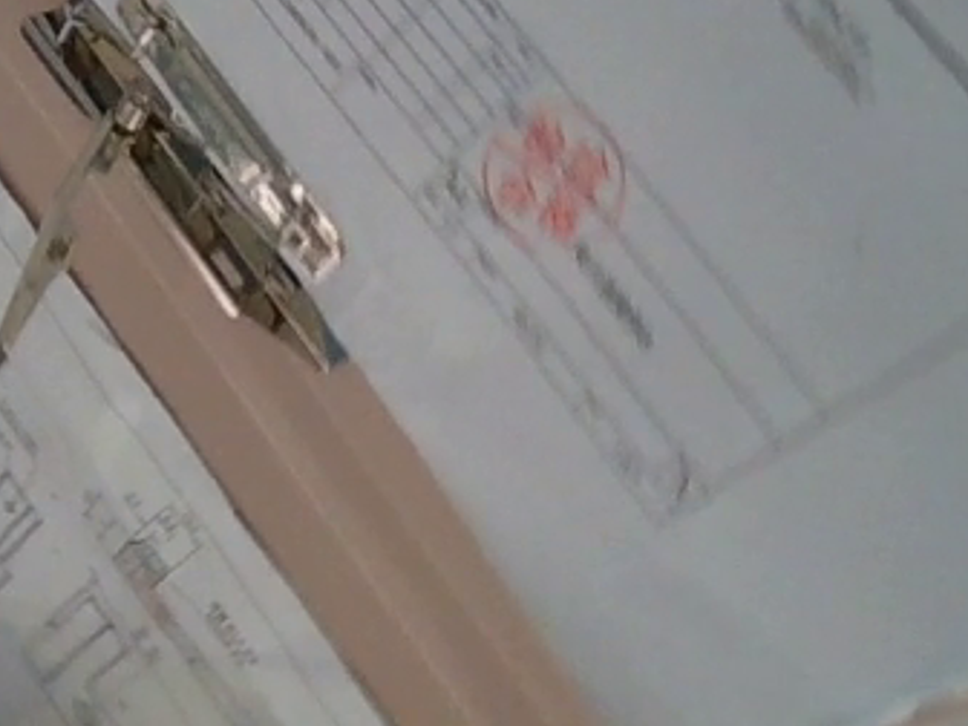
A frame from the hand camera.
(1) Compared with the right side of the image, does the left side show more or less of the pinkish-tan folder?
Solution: more
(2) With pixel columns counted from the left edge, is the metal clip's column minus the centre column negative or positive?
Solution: negative
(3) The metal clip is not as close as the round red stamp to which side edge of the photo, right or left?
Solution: right
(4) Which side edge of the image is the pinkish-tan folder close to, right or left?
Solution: left
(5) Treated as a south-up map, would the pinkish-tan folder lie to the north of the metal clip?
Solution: yes
